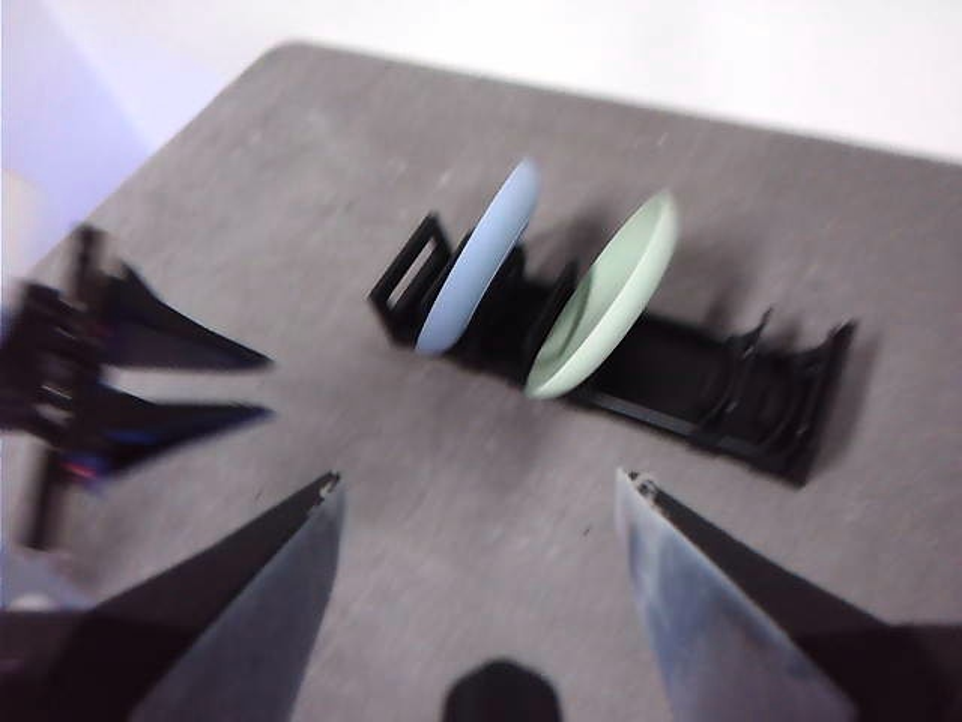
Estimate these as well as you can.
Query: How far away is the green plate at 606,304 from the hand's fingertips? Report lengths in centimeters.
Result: 39.4
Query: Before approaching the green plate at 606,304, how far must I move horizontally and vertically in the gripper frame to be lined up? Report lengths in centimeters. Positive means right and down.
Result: [8.4, 7.2]
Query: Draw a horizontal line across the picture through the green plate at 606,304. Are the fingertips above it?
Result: no
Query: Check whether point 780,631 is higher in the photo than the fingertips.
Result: no
